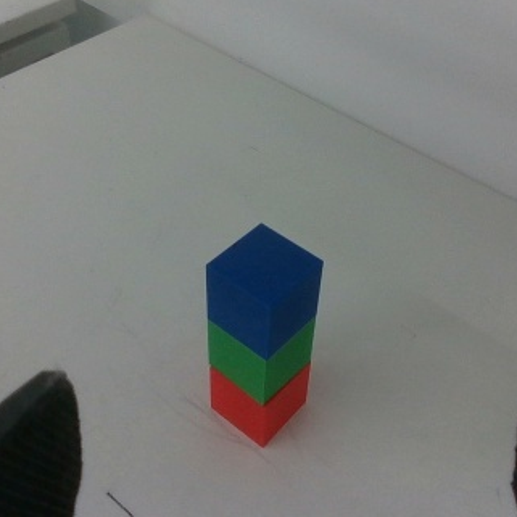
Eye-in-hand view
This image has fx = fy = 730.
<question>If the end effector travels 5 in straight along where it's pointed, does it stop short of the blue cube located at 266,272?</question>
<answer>Yes</answer>
